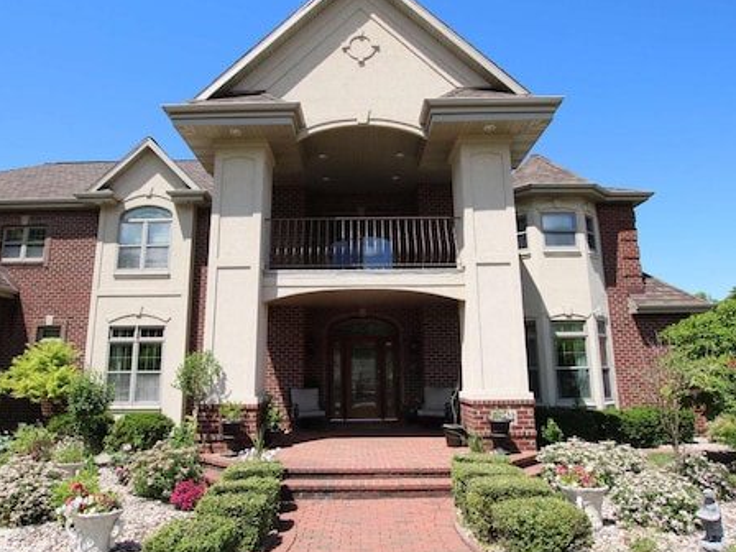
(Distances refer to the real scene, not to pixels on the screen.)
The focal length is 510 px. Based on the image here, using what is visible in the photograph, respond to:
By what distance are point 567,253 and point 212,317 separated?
920cm

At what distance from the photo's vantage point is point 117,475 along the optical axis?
853 cm

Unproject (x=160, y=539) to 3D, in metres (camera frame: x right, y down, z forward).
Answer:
(-2.00, 2.52, 4.90)

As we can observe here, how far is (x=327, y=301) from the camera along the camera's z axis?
12.6 metres

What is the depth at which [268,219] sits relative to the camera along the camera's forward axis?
11252 mm

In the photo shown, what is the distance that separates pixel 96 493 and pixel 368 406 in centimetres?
853

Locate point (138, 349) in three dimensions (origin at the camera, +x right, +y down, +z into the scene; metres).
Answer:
(-6.07, 1.92, 13.39)

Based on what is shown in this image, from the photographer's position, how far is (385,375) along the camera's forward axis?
13834mm

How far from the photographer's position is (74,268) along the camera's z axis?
13.9 meters

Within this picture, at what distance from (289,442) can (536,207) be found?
28.6 ft

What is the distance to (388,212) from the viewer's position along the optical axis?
48.1 ft

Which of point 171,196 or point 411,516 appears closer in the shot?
point 411,516

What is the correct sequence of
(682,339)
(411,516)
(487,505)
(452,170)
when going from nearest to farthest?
(487,505) < (411,516) < (682,339) < (452,170)

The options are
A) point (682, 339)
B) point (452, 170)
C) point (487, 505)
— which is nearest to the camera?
point (487, 505)

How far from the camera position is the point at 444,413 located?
40.7 feet

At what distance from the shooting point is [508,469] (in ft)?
23.8

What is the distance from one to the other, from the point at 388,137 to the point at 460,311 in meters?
4.35

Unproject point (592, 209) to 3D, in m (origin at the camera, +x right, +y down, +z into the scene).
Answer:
(6.18, -1.86, 14.33)

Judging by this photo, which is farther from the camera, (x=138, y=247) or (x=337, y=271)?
(x=138, y=247)

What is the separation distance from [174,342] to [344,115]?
7.27 metres

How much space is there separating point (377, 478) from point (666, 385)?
16.8 feet

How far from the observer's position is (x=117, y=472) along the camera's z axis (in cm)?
848
